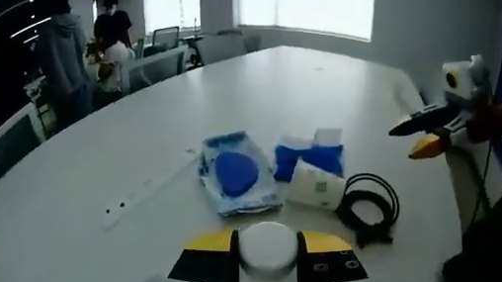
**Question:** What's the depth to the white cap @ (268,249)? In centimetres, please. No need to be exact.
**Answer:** 9 centimetres

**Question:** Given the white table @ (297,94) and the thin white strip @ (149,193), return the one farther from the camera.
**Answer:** the white table

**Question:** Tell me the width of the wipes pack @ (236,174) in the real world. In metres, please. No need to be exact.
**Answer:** 0.13 metres

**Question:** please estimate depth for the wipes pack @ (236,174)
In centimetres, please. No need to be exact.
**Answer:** 38 centimetres

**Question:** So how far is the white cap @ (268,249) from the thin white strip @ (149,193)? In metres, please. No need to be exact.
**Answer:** 0.35 metres

